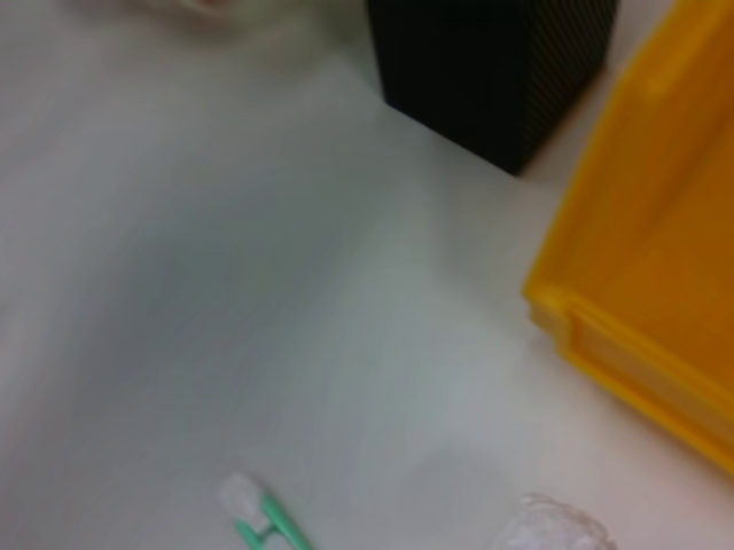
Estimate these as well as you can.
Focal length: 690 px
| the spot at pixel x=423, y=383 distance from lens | 0.264m |
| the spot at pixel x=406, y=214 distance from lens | 0.293m |
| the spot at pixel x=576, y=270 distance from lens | 0.206m |
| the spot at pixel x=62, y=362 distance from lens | 0.286m |
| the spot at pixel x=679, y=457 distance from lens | 0.243m |
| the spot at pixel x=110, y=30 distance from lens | 0.354m |
